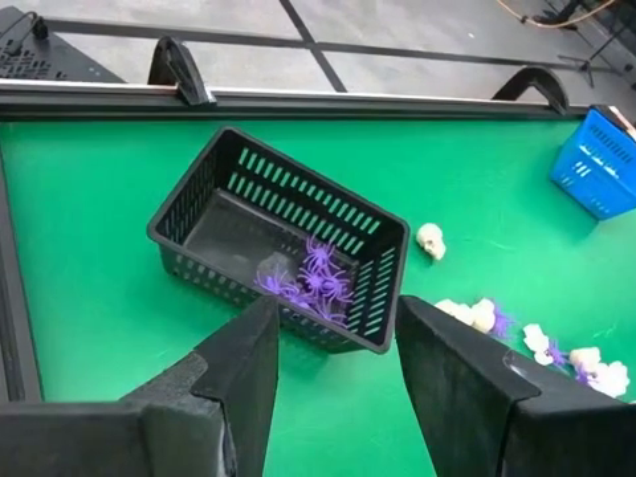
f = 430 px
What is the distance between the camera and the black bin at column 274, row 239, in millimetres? roughly 338 millimetres
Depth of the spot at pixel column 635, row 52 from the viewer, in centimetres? roughly 354.9 centimetres
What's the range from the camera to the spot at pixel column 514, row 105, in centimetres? roughly 63.4 centimetres
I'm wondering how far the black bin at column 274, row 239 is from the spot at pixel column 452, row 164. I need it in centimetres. roughly 26.6 centimetres
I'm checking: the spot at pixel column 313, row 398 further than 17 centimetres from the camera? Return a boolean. true
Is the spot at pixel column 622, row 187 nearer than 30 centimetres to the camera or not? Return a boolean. false
